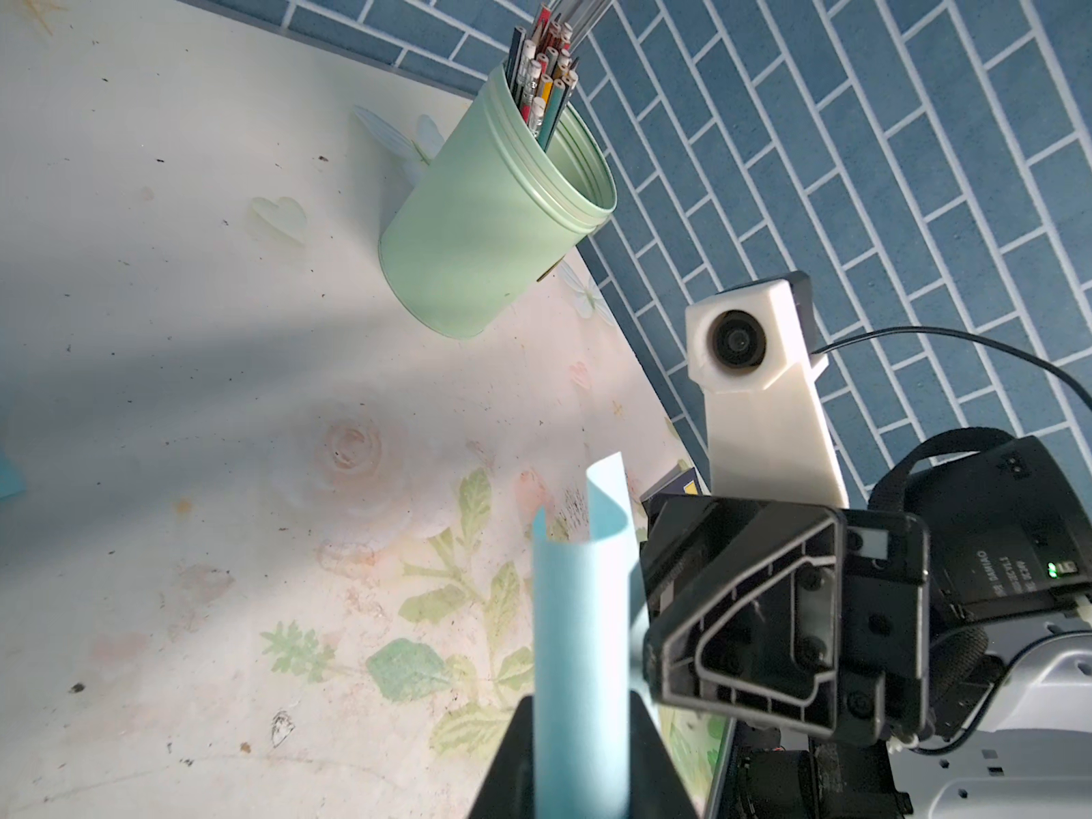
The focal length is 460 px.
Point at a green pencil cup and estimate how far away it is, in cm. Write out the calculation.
Location: (501, 206)
Opposite edges: (428, 168), (561, 258)
Span in pixels = sqrt((561 - 428)^2 + (258 - 168)^2) = 161 px
Actual span ≈ 10.4 cm
Distance from the camera = focal length * actual span / span in pixels = 460 * 10.4 / 161 = 29.7 cm
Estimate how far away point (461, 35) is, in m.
0.494
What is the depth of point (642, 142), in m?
0.574
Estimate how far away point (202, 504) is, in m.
0.218
